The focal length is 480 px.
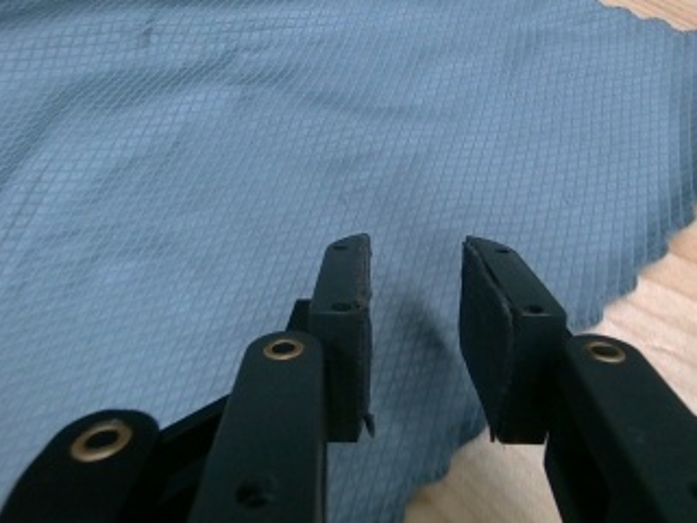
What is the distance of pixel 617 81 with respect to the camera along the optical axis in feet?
0.500

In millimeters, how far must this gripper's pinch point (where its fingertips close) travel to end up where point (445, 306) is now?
15

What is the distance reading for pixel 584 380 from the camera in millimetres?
61

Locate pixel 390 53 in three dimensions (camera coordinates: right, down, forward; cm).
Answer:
(1.5, -7.1, 15.9)

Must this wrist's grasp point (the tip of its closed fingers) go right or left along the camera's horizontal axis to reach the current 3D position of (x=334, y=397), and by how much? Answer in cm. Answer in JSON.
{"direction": "left", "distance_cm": 1.8}

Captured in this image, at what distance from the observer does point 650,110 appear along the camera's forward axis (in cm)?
14.7

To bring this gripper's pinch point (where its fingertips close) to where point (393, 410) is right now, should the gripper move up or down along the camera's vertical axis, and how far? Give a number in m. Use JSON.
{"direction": "down", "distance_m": 0.029}

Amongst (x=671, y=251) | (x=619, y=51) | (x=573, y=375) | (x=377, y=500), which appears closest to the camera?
(x=573, y=375)

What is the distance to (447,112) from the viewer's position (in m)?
0.148

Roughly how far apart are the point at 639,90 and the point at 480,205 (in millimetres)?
74

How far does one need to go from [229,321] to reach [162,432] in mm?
58

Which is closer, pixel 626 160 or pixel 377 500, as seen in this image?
pixel 377 500

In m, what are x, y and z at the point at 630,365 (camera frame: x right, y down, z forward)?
(0.040, 0.015, 0.064)

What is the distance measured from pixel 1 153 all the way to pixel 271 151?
79 millimetres

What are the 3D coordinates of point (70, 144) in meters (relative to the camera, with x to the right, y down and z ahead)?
(-0.082, -0.035, 0.146)

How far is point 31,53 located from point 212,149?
0.076m

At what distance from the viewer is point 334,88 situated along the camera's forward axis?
0.154 metres

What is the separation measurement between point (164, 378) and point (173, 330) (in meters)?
0.012

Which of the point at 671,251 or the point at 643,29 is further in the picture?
the point at 643,29

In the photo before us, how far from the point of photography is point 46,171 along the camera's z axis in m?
0.141

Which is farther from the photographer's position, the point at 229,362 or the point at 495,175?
the point at 495,175

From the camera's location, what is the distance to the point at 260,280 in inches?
4.94

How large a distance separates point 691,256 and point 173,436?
13.7cm

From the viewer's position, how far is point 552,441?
0.235 feet

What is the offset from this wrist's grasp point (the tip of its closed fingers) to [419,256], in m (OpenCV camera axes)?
(0.003, -0.008, 0.016)

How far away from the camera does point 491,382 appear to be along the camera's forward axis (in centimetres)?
7.9

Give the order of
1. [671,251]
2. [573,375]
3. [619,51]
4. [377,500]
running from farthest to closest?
[619,51] > [671,251] > [377,500] > [573,375]
